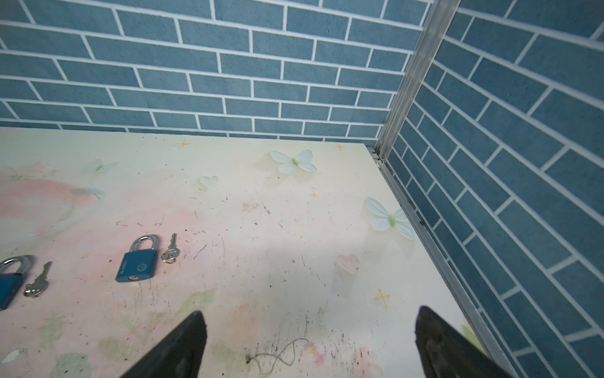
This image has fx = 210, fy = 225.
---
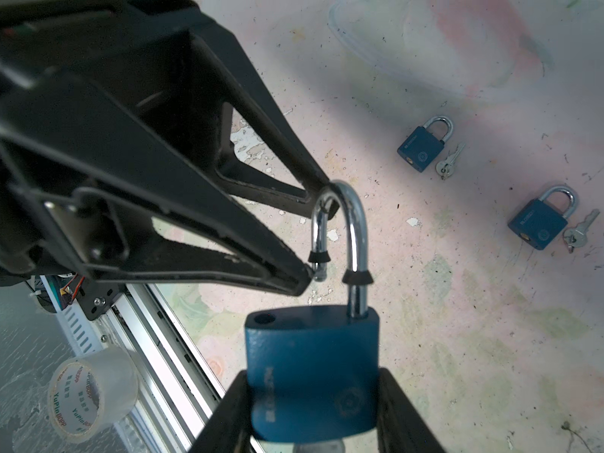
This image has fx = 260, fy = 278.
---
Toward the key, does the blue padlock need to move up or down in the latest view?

down

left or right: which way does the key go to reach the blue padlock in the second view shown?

left

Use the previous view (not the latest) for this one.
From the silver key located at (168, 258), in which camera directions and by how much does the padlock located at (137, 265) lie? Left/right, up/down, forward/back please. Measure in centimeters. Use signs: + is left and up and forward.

[+2.6, -0.3, -2.4]

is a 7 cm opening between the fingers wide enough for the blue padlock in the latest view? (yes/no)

Yes

